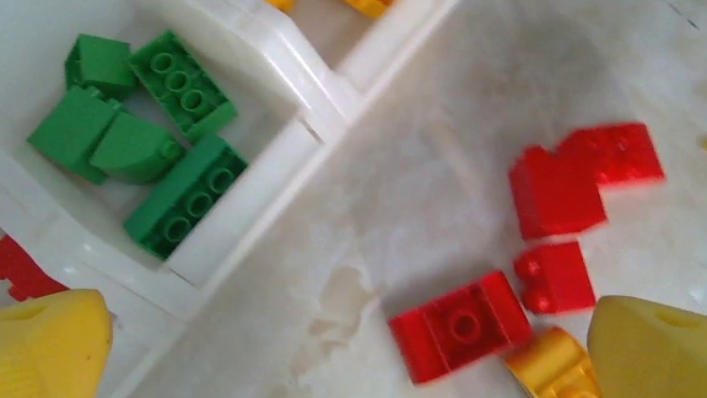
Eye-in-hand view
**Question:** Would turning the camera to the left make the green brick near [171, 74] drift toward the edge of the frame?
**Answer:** no

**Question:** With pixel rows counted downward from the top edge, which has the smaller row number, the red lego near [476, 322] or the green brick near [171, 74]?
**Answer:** the green brick

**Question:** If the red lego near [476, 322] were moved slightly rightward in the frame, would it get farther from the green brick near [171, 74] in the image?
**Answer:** yes

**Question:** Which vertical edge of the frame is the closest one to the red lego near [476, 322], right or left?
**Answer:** right

